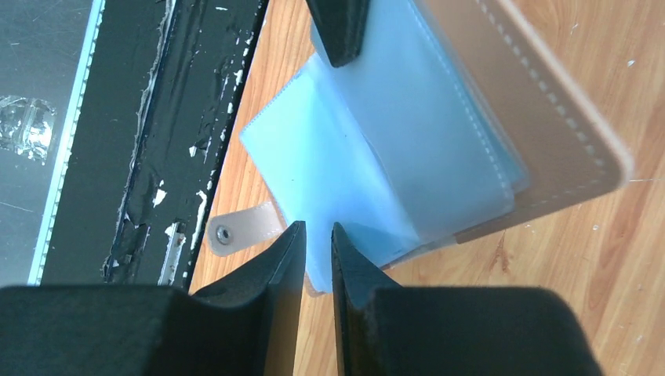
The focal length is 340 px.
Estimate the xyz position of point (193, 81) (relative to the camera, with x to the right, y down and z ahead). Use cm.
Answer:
(-10.0, -7.7, 24.7)

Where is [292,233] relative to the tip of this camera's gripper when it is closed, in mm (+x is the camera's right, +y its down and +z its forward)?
(-8, -2, -22)

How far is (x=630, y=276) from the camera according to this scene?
21.1cm

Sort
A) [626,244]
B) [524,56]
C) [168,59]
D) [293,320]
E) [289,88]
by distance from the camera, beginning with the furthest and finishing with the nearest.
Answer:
[168,59] → [626,244] → [289,88] → [293,320] → [524,56]

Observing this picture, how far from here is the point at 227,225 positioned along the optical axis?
0.18 meters

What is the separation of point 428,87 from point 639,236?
21.5 cm

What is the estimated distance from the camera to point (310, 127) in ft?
0.50

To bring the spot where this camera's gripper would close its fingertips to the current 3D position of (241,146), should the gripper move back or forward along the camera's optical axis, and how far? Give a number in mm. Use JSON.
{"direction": "forward", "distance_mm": 94}

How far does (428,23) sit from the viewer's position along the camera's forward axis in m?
0.08

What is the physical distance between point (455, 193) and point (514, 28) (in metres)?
0.04

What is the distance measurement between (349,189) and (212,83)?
16.0 cm

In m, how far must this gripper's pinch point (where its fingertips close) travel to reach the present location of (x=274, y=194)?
0.04

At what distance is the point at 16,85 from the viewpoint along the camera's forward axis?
0.865 feet

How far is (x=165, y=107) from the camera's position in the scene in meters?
0.25

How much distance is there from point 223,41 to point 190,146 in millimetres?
79

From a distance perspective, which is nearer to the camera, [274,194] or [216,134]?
[274,194]

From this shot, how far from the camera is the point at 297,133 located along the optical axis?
0.16 m

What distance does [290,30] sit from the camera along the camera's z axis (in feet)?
0.77

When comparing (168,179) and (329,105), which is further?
(168,179)

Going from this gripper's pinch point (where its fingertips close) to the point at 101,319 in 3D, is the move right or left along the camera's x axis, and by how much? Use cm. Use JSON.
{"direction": "left", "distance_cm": 1.6}

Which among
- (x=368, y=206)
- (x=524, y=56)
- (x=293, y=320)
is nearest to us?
(x=524, y=56)

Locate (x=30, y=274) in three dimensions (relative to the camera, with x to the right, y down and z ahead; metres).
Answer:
(-0.242, 0.072, 0.270)

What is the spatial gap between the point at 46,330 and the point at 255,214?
0.16 m

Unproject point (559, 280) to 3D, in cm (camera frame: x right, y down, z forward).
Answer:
(15.0, 6.2, 21.7)

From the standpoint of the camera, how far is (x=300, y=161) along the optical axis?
157mm

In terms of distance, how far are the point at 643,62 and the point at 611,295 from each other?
147 mm

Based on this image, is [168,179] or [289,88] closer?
[289,88]
